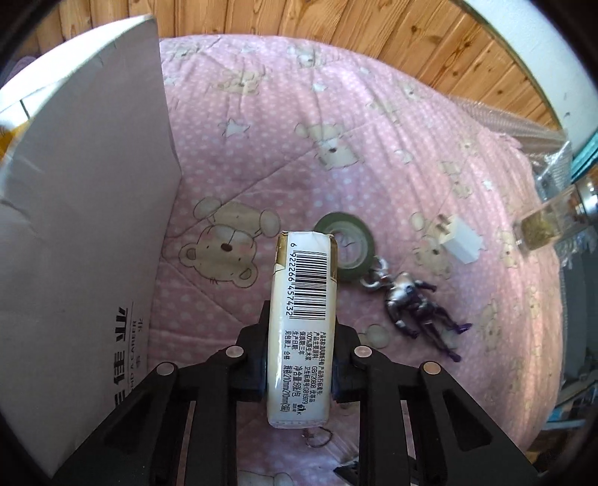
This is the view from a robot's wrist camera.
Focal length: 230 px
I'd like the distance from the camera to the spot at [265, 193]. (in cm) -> around 16.1 centimeters
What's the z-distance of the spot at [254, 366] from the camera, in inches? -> around 2.9 inches
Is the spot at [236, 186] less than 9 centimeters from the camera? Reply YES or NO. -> NO
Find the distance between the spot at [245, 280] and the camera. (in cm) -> around 13.9 centimeters
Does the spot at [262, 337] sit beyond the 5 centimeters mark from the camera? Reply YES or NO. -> YES
